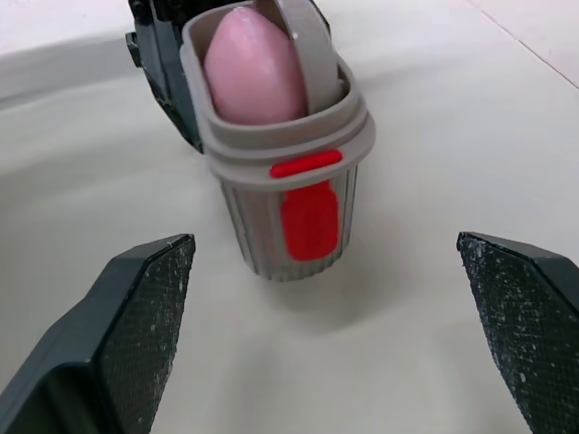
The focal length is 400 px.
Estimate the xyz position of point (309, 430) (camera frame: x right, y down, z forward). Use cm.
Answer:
(0.5, 5.8, 10.6)

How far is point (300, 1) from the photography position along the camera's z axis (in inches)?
3.90

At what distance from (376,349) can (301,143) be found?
0.067m

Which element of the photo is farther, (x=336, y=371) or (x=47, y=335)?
(x=336, y=371)

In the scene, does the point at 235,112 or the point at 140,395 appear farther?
the point at 235,112

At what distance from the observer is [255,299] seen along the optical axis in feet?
0.445

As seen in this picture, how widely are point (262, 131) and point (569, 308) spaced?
0.229 feet

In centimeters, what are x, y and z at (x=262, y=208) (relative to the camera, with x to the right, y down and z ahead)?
(-0.7, -0.2, 10.8)

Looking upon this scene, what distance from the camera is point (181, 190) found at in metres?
0.177

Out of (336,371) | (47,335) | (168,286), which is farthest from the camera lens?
(336,371)

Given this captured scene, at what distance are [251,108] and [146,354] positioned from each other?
6.3 cm

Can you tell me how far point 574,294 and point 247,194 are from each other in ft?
0.243

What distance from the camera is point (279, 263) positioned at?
0.129 m

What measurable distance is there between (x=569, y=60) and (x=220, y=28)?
0.223 m

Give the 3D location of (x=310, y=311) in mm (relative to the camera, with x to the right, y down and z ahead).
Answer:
(7, 31, 131)

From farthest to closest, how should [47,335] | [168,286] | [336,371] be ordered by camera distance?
[336,371] → [168,286] → [47,335]

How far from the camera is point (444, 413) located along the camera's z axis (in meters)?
0.101

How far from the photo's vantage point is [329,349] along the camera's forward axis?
0.122m

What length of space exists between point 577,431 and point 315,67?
0.088 m

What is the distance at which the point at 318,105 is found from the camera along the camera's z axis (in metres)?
0.100

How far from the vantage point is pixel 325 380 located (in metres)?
0.115

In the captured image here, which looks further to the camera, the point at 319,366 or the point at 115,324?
the point at 319,366

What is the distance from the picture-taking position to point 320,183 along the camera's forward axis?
0.102 metres
